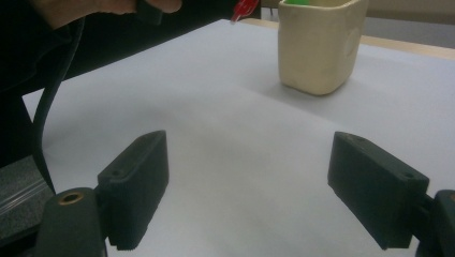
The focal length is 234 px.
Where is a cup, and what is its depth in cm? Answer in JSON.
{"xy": [321, 43], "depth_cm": 26.0}
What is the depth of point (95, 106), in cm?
36.9
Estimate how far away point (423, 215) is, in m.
0.064
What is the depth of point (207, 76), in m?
0.399
